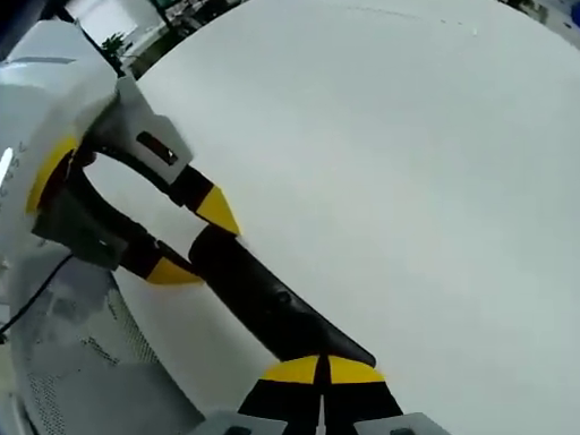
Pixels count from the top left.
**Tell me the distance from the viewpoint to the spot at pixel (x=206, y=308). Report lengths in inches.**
Roughly 6.6 in from the viewpoint.

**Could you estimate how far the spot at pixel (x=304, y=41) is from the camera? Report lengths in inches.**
Estimated at 11.1 in.

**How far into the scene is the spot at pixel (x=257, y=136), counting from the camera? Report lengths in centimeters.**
Approximately 21.9 cm.

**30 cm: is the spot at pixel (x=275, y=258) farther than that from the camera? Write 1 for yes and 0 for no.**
0

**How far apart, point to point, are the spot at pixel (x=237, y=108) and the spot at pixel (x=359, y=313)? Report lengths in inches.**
Approximately 9.6 in.

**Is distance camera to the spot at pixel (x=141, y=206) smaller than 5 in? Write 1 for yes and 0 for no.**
0

